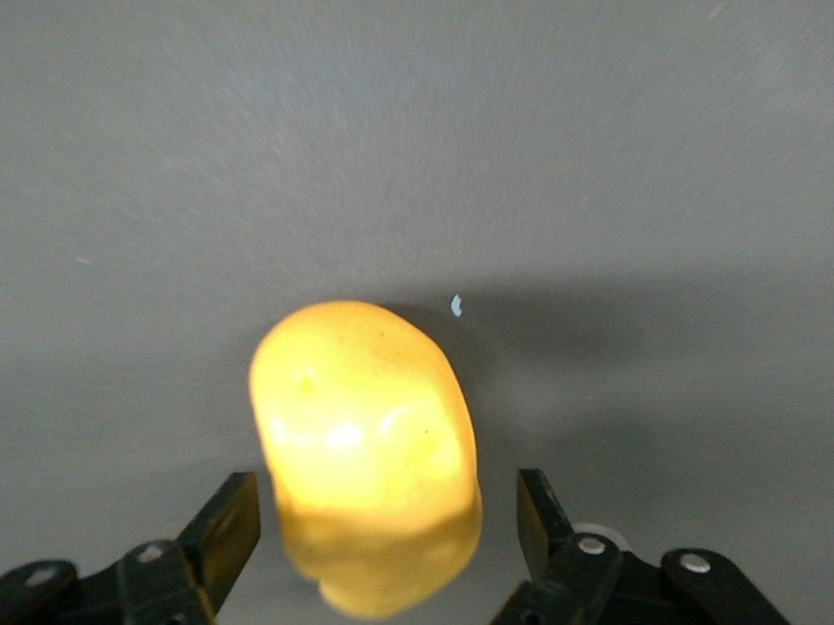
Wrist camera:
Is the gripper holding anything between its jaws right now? No, the jaws aren't gripping anything.
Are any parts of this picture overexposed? Yes, the middle of the yellow object.
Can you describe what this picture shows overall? A rounded, lumpy yellow object sits on a plain grey surface, with the two black jaws of a gripper on either side of it. Bright light shines on the object, and soft shadows stretch off to the right. A tiny light blue speck lies on the surface near the object's top.
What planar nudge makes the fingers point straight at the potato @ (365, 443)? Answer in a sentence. The in-plane displacement between the gripper axis and the potato @ (365, 443) amounts to 0.4 cm to the left and 3.4 cm up.
